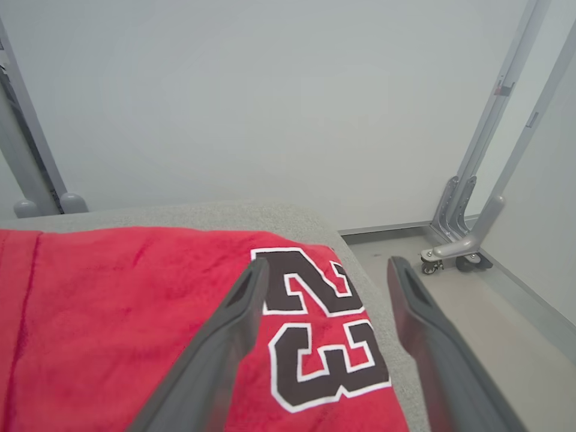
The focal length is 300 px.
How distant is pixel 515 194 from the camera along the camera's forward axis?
645 mm

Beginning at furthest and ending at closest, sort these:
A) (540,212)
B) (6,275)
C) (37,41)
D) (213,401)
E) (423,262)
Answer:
1. (423,262)
2. (540,212)
3. (37,41)
4. (6,275)
5. (213,401)

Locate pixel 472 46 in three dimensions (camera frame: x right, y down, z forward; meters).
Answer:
(0.406, -0.377, 0.635)

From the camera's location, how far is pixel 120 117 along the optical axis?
0.57m

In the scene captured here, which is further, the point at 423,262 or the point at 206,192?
the point at 423,262

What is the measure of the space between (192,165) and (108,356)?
1.858ft

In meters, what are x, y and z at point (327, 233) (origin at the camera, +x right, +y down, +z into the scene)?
(0.049, 0.021, 0.368)

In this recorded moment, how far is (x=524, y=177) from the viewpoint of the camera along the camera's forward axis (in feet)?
2.04

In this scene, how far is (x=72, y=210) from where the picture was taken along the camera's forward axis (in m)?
0.62

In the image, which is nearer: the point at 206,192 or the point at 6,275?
the point at 6,275

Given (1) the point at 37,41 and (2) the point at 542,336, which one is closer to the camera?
(1) the point at 37,41

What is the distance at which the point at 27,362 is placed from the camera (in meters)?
0.11

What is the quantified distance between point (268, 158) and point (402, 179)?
1.218 feet

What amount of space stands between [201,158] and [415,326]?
618mm

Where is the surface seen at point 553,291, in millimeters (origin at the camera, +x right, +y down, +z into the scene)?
(585, 166, 576)

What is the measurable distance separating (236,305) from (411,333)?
5.0 cm

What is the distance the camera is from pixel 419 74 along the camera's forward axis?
645mm

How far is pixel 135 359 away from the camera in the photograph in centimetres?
11.8

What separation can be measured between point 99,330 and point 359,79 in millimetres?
641

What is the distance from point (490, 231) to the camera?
2.365ft

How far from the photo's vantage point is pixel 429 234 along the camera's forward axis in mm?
953

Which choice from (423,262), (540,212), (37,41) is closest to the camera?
(37,41)

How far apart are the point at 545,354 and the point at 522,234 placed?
0.28m
